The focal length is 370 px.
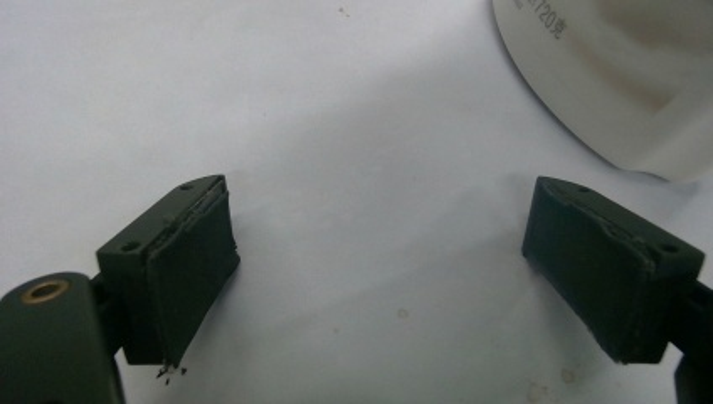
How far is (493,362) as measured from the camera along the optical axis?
9.4cm

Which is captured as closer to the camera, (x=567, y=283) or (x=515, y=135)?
(x=567, y=283)

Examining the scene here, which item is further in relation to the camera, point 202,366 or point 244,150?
point 244,150

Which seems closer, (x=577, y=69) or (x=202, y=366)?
(x=202, y=366)

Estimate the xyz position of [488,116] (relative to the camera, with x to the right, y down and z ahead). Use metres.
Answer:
(0.044, -0.028, 0.119)

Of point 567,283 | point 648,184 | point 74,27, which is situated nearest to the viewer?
point 567,283

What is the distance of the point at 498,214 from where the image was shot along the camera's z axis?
105 mm

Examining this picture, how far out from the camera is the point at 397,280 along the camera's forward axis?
0.10 m

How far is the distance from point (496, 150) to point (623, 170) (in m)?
0.04

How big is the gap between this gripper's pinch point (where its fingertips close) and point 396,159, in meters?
0.02

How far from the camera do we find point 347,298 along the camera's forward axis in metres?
0.10

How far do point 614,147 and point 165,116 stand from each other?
0.14 m

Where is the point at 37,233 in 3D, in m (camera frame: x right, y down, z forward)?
(-0.090, 0.009, 0.102)

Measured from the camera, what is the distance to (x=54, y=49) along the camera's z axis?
131 millimetres

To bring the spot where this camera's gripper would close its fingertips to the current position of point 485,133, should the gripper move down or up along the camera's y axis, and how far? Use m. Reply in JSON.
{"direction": "up", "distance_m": 0.028}

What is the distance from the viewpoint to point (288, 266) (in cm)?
10.2

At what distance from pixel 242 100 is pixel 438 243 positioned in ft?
0.26

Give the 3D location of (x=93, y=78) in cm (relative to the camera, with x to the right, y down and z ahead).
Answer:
(-9.1, -4.3, 12.6)

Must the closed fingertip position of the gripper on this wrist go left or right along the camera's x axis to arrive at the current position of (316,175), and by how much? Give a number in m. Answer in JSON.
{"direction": "left", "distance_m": 0.022}

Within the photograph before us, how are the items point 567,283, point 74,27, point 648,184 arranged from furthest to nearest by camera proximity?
point 74,27, point 648,184, point 567,283

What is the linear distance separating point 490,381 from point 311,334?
1.85 inches

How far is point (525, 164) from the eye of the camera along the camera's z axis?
112 mm

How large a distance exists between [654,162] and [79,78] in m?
0.19

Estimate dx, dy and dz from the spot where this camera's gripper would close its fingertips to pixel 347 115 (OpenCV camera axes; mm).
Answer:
(-13, -35, 8)

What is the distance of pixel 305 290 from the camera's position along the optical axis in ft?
0.33

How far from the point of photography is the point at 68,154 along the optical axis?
0.11 m

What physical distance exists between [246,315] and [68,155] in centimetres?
7.8
